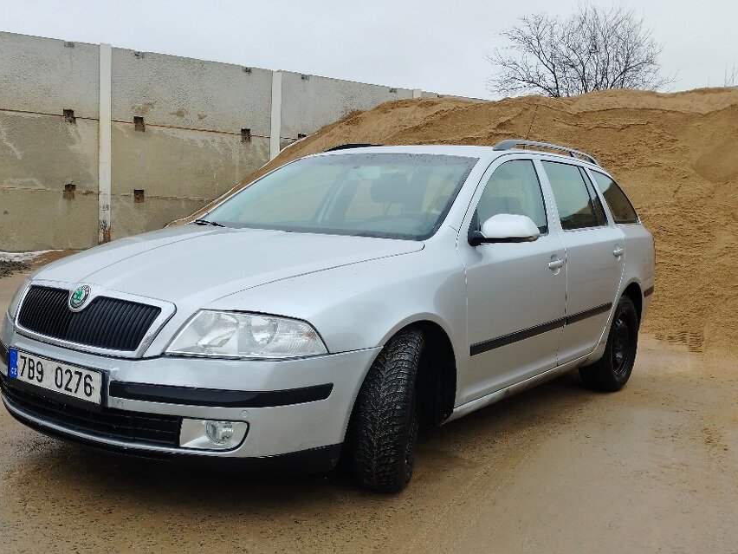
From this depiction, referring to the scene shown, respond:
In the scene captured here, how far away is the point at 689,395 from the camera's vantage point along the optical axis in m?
6.13

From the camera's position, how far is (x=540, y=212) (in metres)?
4.95

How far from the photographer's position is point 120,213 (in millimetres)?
15879

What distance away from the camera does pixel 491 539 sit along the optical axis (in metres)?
3.25

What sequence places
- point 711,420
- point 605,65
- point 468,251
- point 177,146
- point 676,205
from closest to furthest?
point 468,251 → point 711,420 → point 676,205 → point 177,146 → point 605,65

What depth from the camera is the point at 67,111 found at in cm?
1515

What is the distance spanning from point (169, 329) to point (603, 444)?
107 inches

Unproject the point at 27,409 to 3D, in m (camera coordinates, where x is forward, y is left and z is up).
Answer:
(3.44, 1.44, -0.56)

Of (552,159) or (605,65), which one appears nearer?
(552,159)

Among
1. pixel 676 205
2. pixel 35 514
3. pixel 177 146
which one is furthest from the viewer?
pixel 177 146

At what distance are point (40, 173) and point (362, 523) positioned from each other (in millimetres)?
13274

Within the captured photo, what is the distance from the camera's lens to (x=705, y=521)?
355 centimetres

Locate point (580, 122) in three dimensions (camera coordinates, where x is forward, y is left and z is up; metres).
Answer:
(13.30, -3.28, 2.39)

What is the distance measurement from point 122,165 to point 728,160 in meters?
10.4

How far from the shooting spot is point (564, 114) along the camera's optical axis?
13543 millimetres

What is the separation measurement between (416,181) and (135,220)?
12.6 m

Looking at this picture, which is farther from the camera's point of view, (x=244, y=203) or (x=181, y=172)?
(x=181, y=172)

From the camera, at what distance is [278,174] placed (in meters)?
5.07

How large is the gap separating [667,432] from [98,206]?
12811mm

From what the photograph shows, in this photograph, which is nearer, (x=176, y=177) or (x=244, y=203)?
(x=244, y=203)

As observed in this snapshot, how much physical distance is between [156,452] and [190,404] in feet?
0.80

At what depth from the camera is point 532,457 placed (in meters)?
4.36

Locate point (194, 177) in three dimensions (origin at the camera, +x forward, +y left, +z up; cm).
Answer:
(1655, 346, 197)
